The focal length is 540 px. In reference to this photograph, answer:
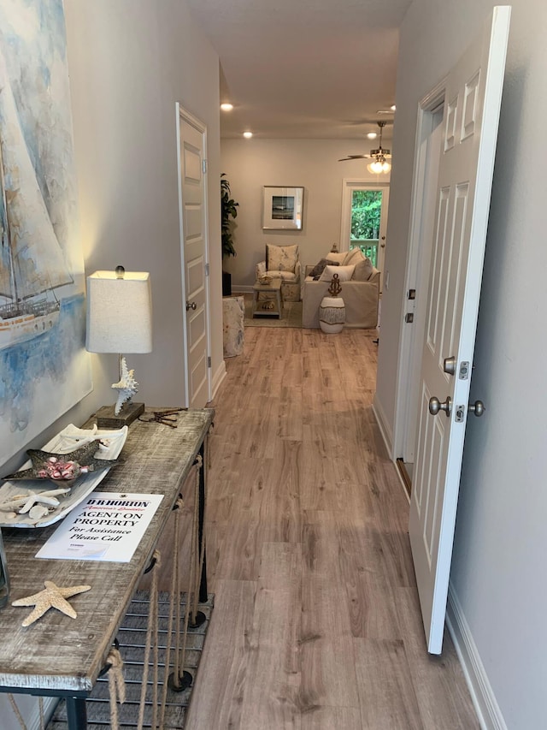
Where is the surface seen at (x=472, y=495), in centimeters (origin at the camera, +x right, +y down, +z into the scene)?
(68, 44, 183)

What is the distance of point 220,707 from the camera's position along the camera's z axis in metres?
1.64

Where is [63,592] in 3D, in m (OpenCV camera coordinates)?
(-0.40, 0.43, 1.02)

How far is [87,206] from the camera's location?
1838 mm

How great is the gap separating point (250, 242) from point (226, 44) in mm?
5773

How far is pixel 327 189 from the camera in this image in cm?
938

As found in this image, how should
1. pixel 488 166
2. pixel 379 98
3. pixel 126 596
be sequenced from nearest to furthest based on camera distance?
pixel 126 596 → pixel 488 166 → pixel 379 98

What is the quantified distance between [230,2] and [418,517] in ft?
9.91

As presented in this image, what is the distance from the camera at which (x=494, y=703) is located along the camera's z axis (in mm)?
1506

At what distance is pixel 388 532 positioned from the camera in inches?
101

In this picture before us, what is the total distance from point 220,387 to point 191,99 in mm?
2265

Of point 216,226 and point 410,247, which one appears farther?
point 216,226

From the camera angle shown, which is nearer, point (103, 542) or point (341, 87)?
point (103, 542)

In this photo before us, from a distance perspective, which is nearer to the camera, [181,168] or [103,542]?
[103,542]

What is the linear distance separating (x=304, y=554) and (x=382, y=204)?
8.33m

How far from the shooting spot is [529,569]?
1.33 metres

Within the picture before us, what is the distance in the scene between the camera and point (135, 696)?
5.41 feet

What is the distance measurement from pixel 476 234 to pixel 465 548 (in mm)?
1079

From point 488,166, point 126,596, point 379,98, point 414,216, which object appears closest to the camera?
point 126,596

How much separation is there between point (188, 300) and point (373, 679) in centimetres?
239

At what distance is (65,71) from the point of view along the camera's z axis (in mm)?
1604

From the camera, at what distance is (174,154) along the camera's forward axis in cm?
302

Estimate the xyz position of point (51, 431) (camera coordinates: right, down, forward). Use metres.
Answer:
(-0.67, 0.20, 1.62)
